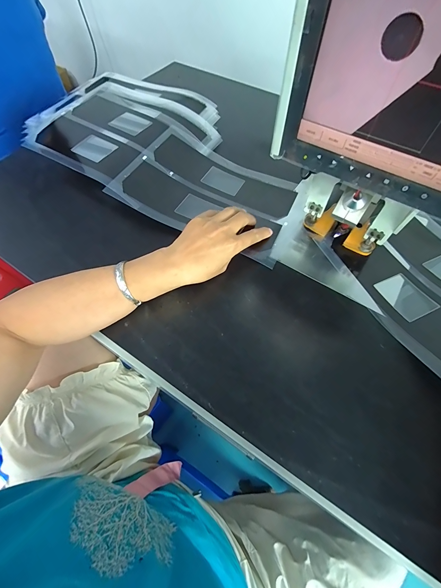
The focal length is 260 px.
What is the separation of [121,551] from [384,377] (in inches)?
13.26

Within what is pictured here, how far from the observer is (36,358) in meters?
0.327

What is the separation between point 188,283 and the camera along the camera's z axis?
13.83 inches

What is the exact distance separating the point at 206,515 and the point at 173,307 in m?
0.344

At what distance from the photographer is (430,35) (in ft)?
0.586

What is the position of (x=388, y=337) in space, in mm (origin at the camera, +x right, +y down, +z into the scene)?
(213, 55, 335)

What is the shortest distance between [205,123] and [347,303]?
17.30 inches

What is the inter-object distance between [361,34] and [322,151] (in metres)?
0.089

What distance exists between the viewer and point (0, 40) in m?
0.586

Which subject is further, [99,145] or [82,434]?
[99,145]

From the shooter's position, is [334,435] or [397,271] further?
[397,271]

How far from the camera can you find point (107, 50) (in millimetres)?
1256

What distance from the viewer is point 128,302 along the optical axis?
331 mm

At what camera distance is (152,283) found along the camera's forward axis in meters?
0.329

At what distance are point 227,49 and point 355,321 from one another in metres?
1.493

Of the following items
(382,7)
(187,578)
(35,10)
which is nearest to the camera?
(382,7)

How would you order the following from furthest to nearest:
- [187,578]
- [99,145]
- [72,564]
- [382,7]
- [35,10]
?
[35,10]
[99,145]
[187,578]
[72,564]
[382,7]

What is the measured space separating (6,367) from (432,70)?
45.5 centimetres

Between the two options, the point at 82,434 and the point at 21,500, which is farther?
the point at 82,434

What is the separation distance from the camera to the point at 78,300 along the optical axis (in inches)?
12.22

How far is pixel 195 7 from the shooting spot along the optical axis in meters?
1.108

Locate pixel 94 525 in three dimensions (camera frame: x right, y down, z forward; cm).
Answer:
(-12.7, 23.3, 26.6)

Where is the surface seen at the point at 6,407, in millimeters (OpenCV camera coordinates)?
(-232, 123, 286)
